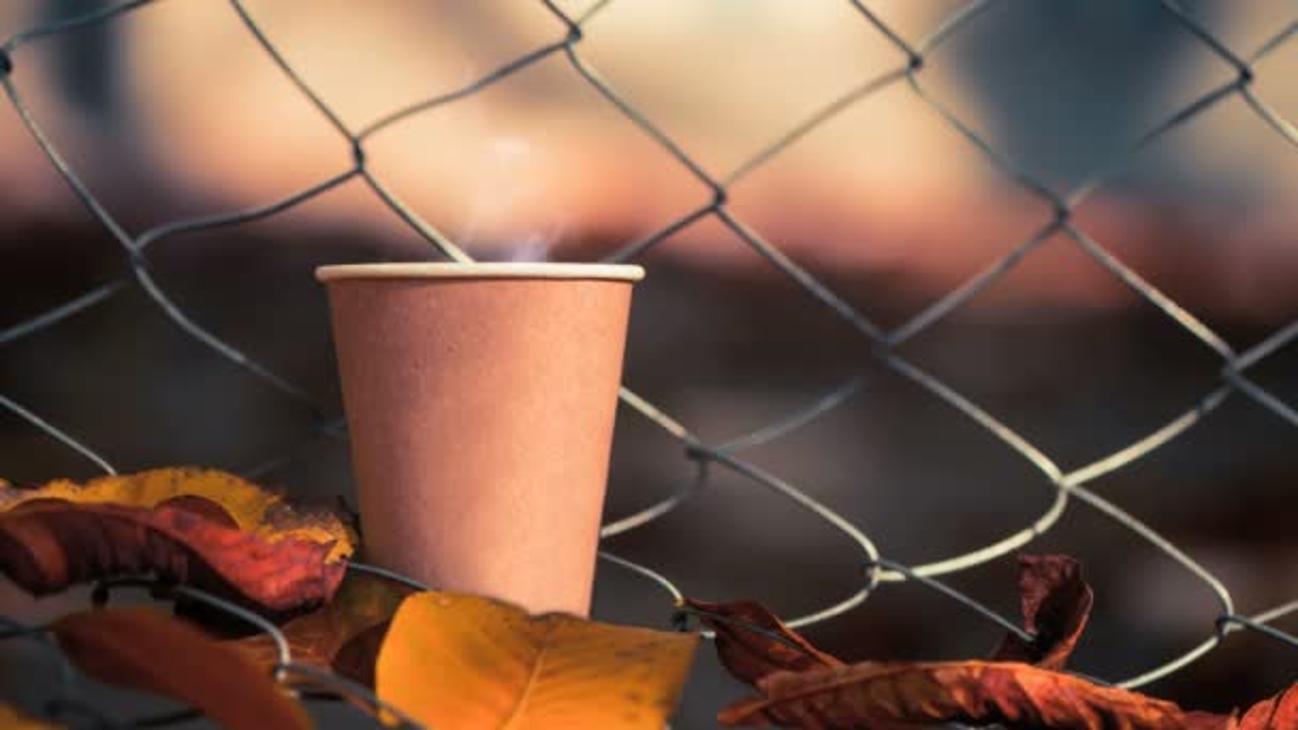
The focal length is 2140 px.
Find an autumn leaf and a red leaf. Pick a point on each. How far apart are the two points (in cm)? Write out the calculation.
Autumn leaf: at (334, 626), depth ~ 51.6 cm
Red leaf: at (758, 641), depth ~ 53.5 cm
Offset across the image ~ 10.3 cm
Depth offset = 53.5 - 51.6 = 1.9 cm
Total distance = sqrt(offset across the image**2 + depth offset**2) = sqrt(10.3**2 + 1.9**2) = 10.5 cm
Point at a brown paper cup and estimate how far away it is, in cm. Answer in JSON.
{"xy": [483, 421], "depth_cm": 53.1}
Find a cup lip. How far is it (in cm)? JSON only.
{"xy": [479, 270], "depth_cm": 52.0}
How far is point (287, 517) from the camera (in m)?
0.549
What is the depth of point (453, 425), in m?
0.532
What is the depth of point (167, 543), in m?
0.474
